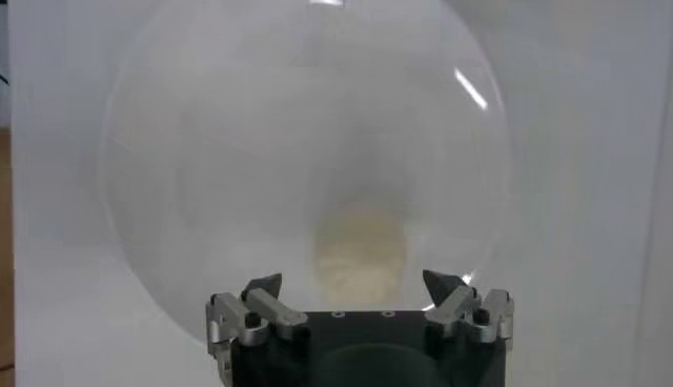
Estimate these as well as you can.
Q: Of the point at (249, 188) and the point at (646, 196), which lies nearer to the camera?
A: point at (249, 188)
Q: Which has the larger depth value, the point at (573, 42) or the point at (60, 320)?
A: point at (573, 42)
Q: For this image, determine the depth of the point at (26, 94). In centimeters, please.
A: 23.0
Q: The point at (276, 144): more than 60 centimetres from the lens or not?
A: nope
Q: From the camera, how far is the point at (462, 26)? In centimeters, please.
A: 27.9
Q: Q: distance between the point at (646, 196) and the point at (60, 320)? In centimeters, please.
A: 55.9
Q: How far does the point at (462, 26) sit from the point at (276, 144)? In centimeters, please.
A: 17.8
